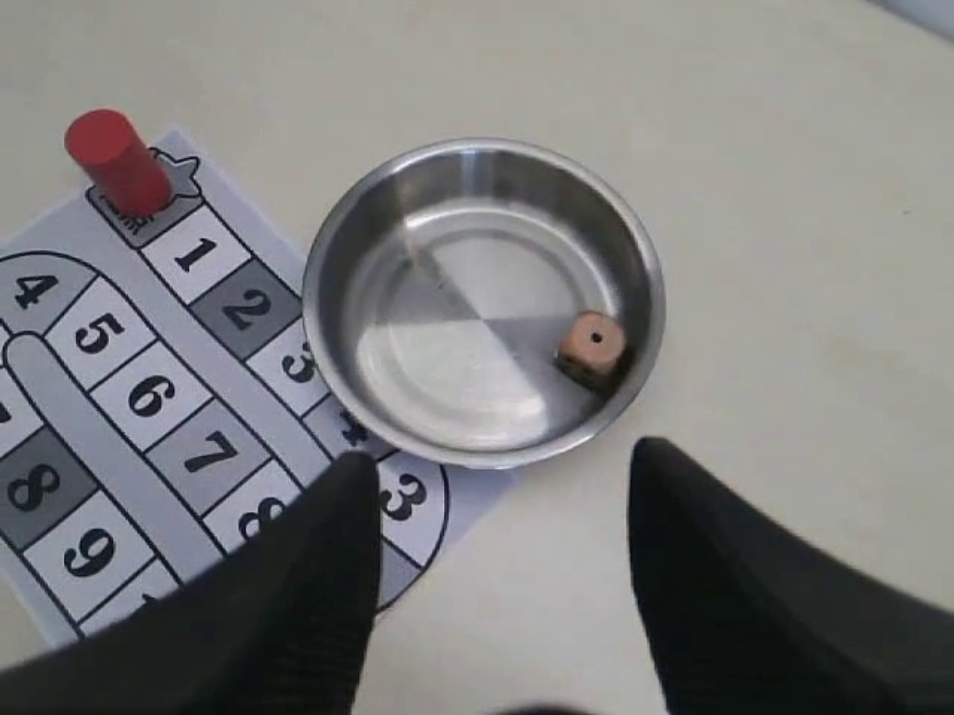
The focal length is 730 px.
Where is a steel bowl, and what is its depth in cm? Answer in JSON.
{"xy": [455, 264], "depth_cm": 42.1}
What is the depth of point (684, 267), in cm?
42.5
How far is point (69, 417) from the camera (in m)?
0.38
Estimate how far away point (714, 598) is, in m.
0.08
